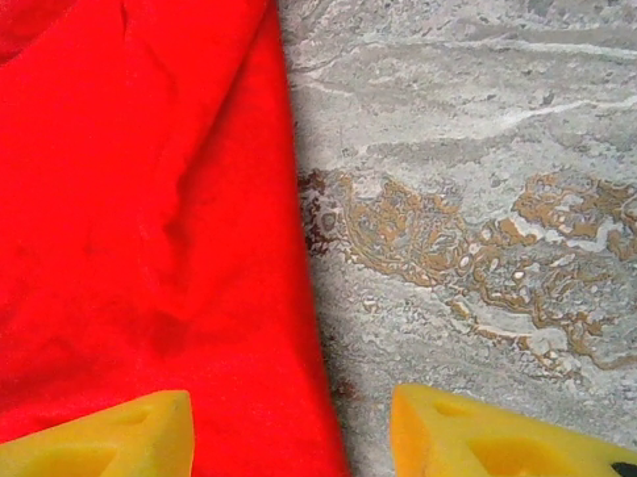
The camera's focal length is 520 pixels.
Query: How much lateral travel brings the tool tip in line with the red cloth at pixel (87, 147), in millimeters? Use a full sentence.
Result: The side-to-side move that centers the gripper on the red cloth at pixel (87, 147) is 82 millimeters to the left.
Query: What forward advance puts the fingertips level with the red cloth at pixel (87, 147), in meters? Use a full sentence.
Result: Looking down the gripper's axis, the fingertips are behind the red cloth at pixel (87, 147) by 0.134 meters.
